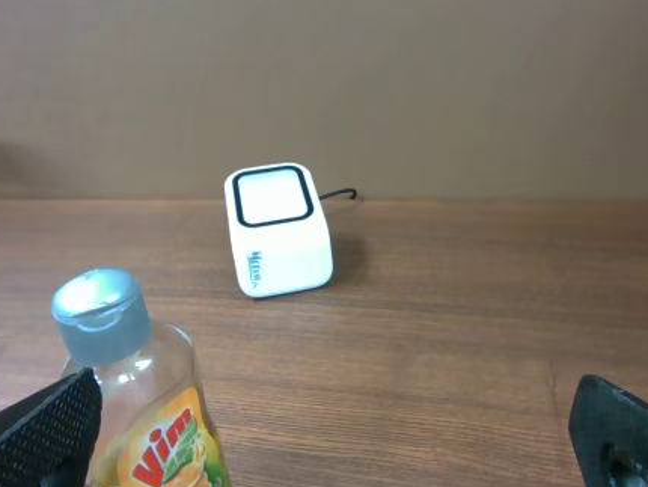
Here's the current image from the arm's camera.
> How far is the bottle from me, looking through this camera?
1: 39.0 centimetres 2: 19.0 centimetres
2
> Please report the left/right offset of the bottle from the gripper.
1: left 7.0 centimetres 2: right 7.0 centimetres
1
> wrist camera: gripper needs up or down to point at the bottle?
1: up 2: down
2
